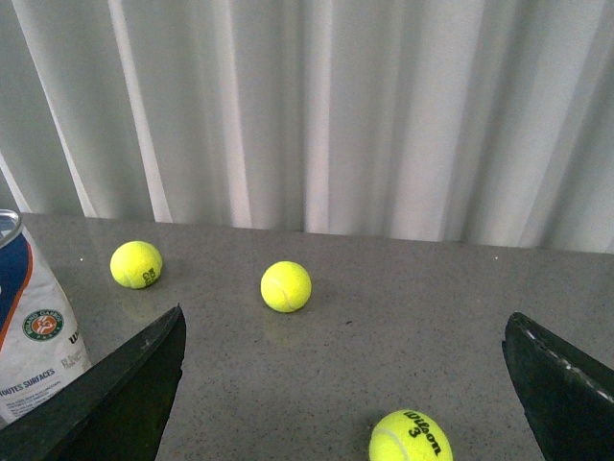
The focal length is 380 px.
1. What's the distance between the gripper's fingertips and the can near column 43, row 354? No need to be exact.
0.31m
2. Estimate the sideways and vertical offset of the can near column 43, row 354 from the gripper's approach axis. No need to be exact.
0.22m to the left, then 0.16m down
